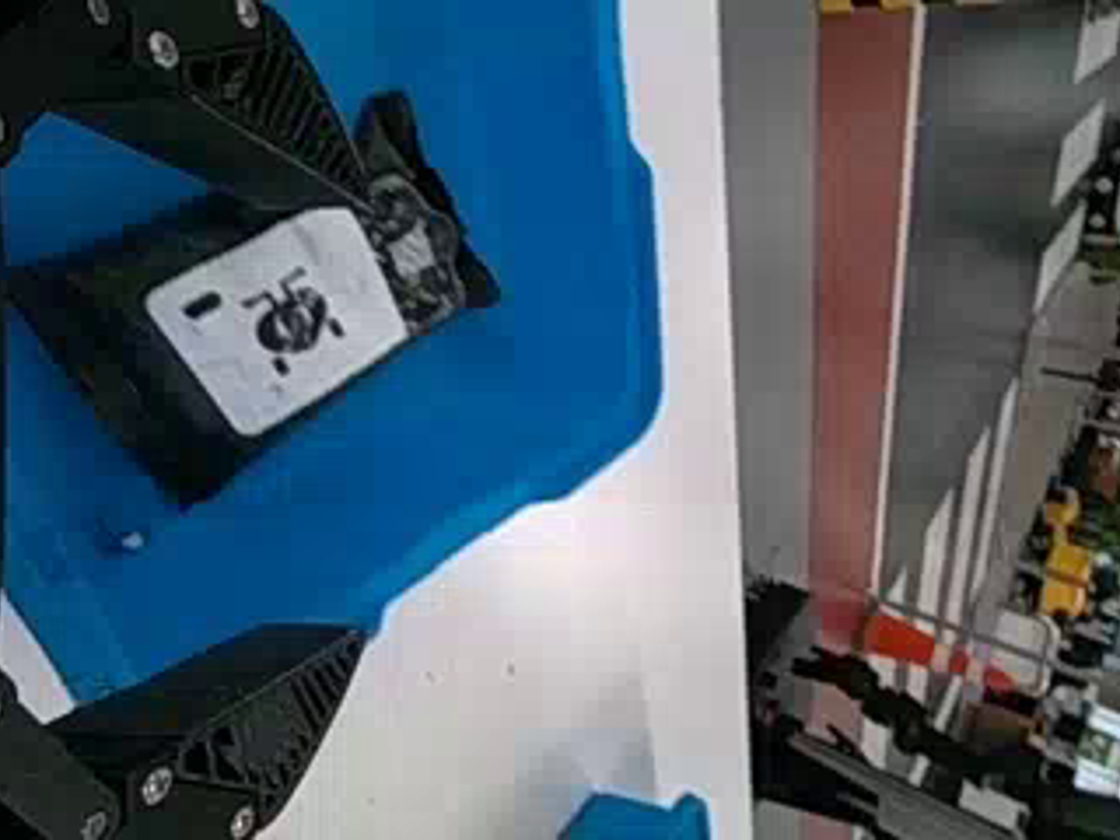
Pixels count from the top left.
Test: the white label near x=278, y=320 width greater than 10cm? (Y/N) N.
